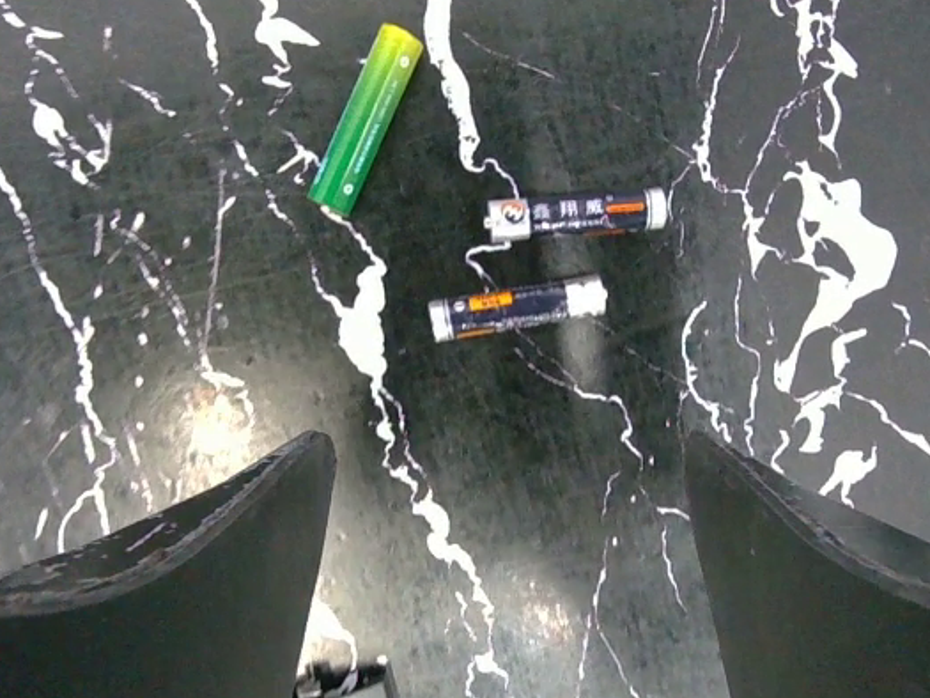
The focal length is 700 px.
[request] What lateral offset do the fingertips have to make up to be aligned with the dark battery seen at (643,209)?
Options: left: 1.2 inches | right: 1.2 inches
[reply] right: 1.2 inches
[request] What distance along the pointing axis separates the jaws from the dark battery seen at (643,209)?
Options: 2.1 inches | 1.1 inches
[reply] 2.1 inches
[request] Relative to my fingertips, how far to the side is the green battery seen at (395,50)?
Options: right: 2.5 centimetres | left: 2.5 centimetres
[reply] left: 2.5 centimetres
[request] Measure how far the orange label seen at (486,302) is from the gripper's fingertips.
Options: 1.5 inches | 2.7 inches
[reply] 1.5 inches
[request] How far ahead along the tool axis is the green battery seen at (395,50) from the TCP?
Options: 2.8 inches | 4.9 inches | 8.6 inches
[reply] 2.8 inches
